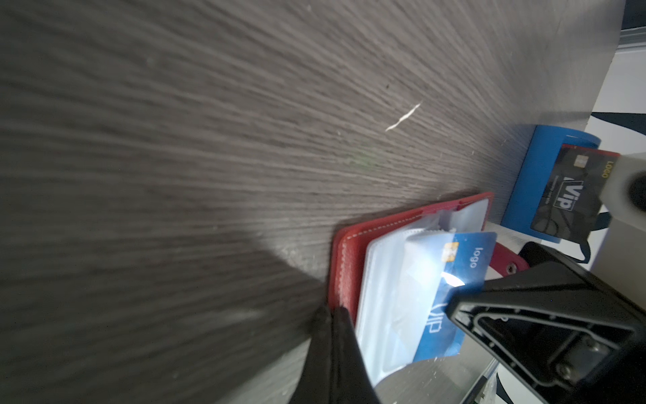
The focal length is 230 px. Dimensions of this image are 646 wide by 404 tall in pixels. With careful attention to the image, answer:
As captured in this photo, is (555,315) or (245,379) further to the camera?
(555,315)

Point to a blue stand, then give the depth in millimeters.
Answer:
[532, 181], 226 millimeters

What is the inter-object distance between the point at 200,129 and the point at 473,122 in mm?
143

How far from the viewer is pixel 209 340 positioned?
0.211 feet

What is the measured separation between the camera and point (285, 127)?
0.200 feet

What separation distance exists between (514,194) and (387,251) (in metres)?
0.222

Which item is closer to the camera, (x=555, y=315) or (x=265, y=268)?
(x=265, y=268)

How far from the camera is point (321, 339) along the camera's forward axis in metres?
0.074

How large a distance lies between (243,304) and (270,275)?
0.43 inches

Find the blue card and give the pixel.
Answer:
(464, 244)

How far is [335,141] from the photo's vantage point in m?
0.073

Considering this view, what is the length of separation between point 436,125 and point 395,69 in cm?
4.0

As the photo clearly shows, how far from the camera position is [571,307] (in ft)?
0.352

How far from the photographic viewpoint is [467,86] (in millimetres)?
116

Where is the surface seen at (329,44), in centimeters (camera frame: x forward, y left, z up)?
(6.2, -0.1, 3.9)

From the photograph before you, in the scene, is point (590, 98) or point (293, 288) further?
point (590, 98)

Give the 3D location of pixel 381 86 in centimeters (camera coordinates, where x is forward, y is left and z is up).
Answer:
(7.8, -1.9, 3.6)

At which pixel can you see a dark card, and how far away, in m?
(566, 196), 0.219 m

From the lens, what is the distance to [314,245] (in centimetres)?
8.0

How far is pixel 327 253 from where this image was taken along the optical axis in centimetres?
8.6
